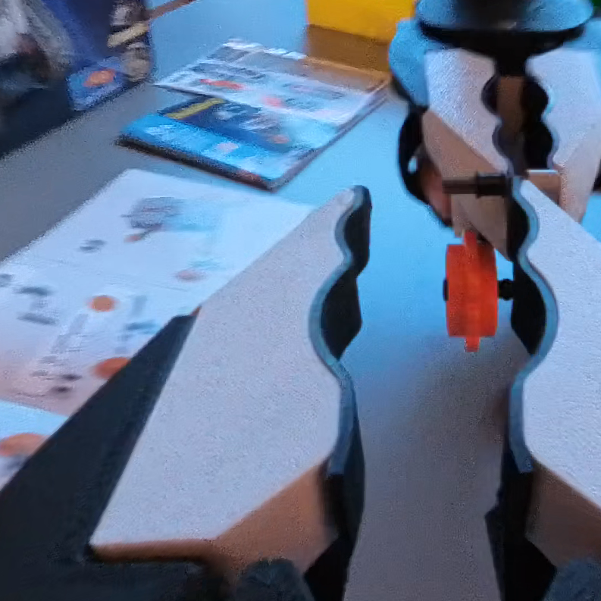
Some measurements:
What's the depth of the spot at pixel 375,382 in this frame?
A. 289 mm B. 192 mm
A.

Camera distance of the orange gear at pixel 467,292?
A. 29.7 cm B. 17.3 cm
B.

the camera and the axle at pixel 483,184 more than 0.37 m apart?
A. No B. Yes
A.

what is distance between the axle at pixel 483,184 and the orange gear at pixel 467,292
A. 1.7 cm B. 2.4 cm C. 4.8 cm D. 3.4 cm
D.

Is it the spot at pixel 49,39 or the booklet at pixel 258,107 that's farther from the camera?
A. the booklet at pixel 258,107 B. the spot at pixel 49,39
A.

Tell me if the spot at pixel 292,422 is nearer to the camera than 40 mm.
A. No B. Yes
A.

